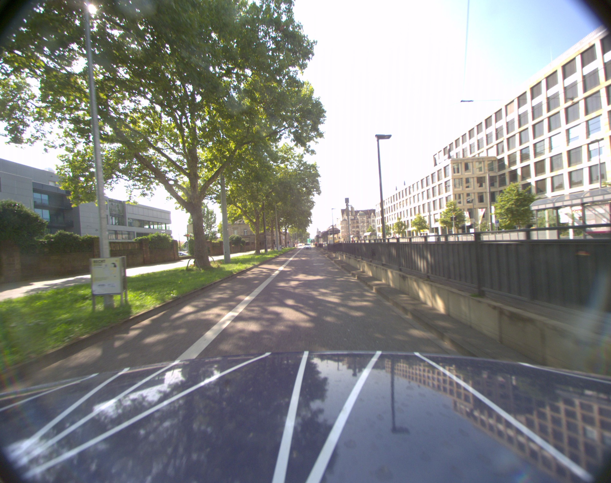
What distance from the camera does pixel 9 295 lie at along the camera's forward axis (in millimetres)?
8437

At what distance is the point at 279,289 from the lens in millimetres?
7950

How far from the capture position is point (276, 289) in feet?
25.7

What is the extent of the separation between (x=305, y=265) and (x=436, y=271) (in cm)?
1176

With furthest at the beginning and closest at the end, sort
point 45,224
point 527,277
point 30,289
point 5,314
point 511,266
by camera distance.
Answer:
point 45,224 → point 30,289 → point 5,314 → point 511,266 → point 527,277

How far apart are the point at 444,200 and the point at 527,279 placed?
6284 centimetres

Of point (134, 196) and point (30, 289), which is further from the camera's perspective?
point (134, 196)

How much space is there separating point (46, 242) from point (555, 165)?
68850 mm

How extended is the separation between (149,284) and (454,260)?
34.9 feet

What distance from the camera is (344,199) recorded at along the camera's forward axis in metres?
14.4

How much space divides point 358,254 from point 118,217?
2793 inches

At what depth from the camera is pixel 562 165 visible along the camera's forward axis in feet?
126

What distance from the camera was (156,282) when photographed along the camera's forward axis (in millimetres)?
9414

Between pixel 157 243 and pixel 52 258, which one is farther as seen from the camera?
pixel 157 243

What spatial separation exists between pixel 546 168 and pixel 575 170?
459cm

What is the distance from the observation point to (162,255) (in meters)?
23.0

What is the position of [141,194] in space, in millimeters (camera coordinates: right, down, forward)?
(-13782, -4102, 17936)

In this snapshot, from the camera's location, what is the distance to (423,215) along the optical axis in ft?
180

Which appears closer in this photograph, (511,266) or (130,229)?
(511,266)

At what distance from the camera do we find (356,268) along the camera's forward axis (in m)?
10.8

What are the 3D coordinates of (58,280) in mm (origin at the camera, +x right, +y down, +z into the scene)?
(-14330, 2097, 12384)

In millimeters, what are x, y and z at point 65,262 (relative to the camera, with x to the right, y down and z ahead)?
(-15577, 1220, 13866)

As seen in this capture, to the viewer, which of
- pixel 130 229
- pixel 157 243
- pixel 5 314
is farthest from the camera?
pixel 130 229
